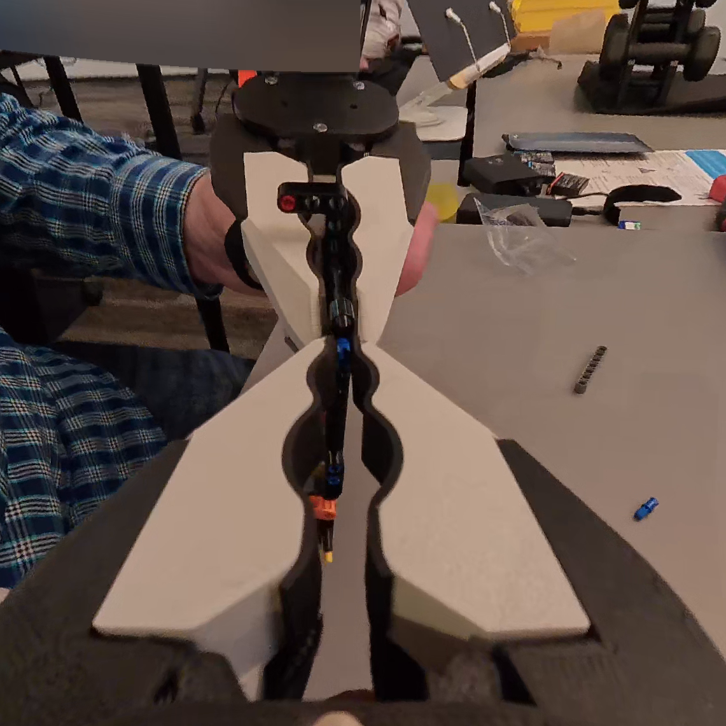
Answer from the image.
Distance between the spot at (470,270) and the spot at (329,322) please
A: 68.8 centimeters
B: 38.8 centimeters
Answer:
B
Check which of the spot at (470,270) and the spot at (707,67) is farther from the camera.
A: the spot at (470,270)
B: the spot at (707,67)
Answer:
B
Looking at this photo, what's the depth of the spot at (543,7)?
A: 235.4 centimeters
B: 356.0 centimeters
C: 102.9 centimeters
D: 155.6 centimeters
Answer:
D
